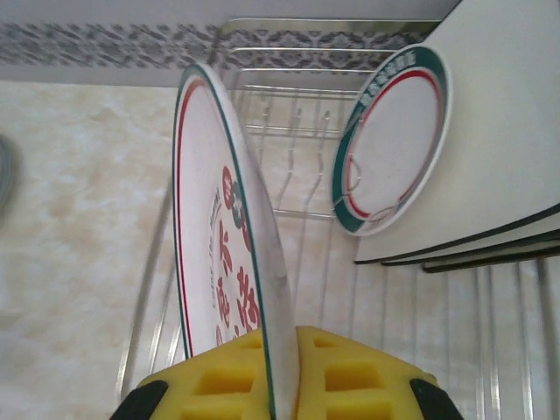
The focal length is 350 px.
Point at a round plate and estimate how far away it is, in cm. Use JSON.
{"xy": [395, 130], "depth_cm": 31.4}
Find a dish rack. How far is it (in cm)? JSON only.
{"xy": [477, 327], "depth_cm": 34.6}
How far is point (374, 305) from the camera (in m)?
0.36
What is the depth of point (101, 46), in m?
0.45
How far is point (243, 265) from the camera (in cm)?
13.3
